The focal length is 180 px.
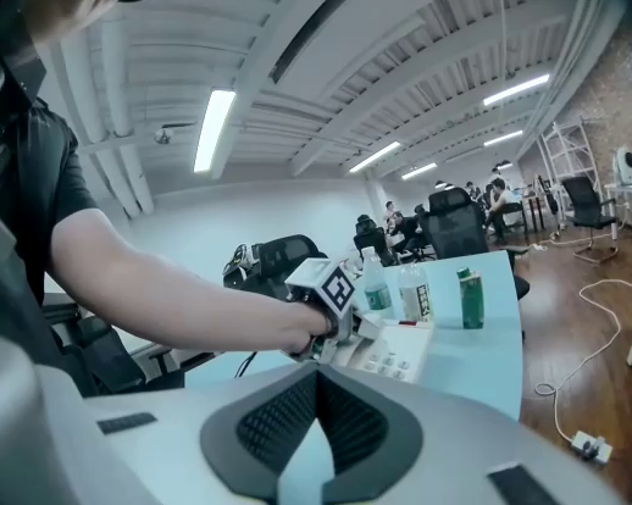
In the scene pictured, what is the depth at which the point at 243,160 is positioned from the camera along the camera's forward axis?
3102 mm

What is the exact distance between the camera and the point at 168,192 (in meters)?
2.430

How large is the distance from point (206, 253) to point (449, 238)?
303.9 centimetres

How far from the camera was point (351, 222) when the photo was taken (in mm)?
4313

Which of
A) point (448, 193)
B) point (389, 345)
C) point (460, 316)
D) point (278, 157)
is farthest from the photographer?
point (278, 157)

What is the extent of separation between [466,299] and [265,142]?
3419 millimetres

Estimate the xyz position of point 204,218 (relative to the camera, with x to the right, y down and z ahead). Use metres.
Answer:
(-1.765, -0.555, 2.684)

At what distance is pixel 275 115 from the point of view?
2358mm

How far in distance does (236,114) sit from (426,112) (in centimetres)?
364.9

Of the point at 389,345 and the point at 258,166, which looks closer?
the point at 389,345

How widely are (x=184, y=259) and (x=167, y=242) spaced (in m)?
0.371

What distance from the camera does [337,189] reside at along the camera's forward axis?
167.67 inches

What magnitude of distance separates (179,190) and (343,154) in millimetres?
3360

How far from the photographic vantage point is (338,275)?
0.274 m

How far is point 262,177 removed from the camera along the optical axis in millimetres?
3337

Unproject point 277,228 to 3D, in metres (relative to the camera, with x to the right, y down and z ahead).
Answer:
(-0.695, -0.435, 3.312)

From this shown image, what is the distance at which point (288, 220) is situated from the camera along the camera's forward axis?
3466mm

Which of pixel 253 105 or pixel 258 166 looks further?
pixel 258 166

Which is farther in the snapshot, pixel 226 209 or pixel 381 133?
pixel 381 133

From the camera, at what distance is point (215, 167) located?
251.0cm

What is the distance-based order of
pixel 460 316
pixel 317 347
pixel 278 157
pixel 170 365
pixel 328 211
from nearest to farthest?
1. pixel 317 347
2. pixel 460 316
3. pixel 170 365
4. pixel 278 157
5. pixel 328 211

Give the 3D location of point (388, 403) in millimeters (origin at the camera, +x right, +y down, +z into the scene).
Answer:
(30, 63, 59)

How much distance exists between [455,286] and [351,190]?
171.16 inches
